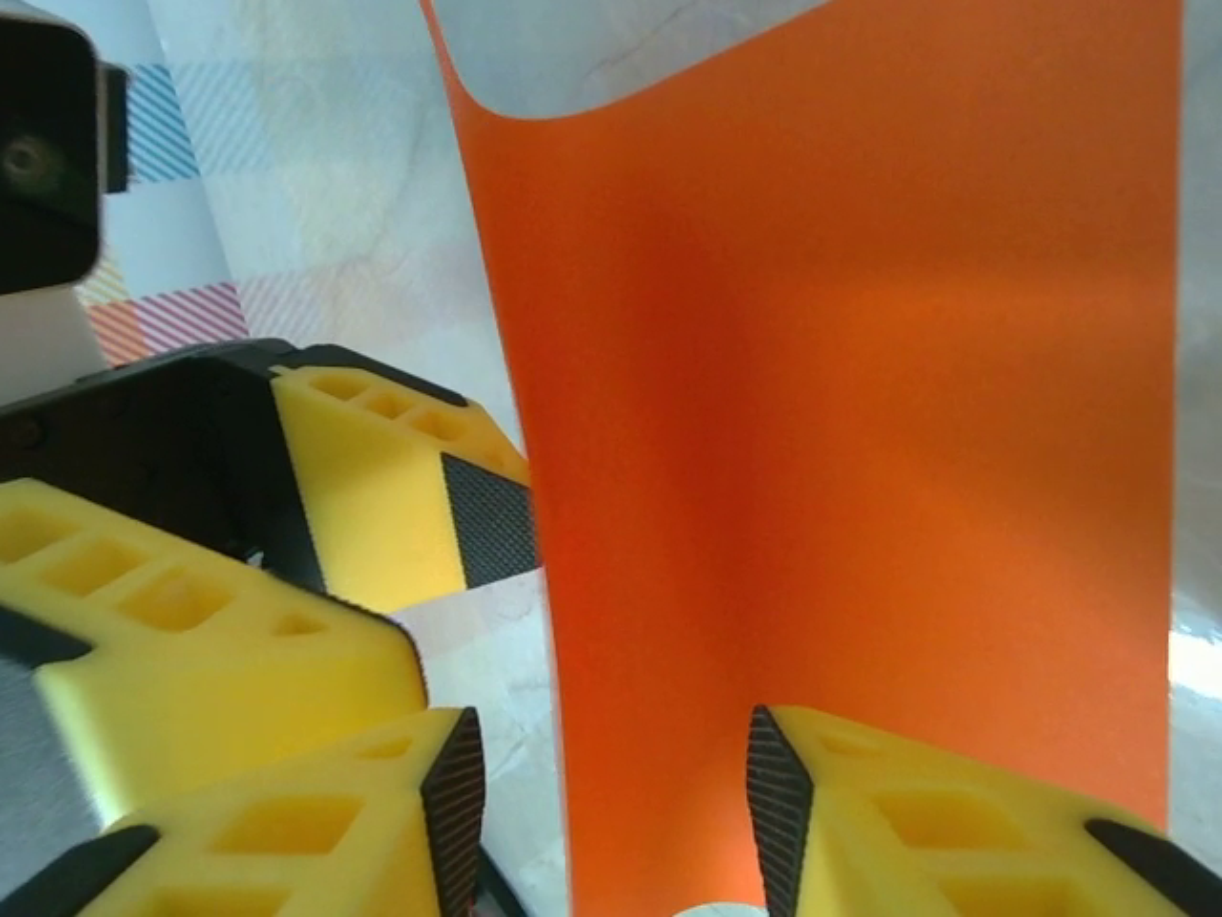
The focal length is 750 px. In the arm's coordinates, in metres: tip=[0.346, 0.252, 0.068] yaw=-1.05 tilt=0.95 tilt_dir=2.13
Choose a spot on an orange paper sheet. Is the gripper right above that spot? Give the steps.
Orange paper sheet: at (833, 291)
Where the gripper would land: (901, 576)
Error right in the image ≈ -0.020 m
Error up in the image ≈ 0.044 m
Image right, in the arm's axes = (cos(yaw), sin(yaw)) = (cos(-1.05), sin(-1.05)) = (0.498, -0.867)
Image up, in the arm's axes = (-sin(yaw), cos(yaw)) = (0.867, 0.498)
Move = error right × image right + error up × image up = -0.020 × (0.498, -0.867) + 0.044 × (0.867, 0.498) = (0.028, 0.039) m
New position = tip + move = (0.346, 0.252) + (0.028, 0.039) = (0.374, 0.291) m
Length of the move = √(0.028² + 0.039²) = 0.048 m
Lined up (within 0.02 m)? 0.048 ≥ 0.02, so no
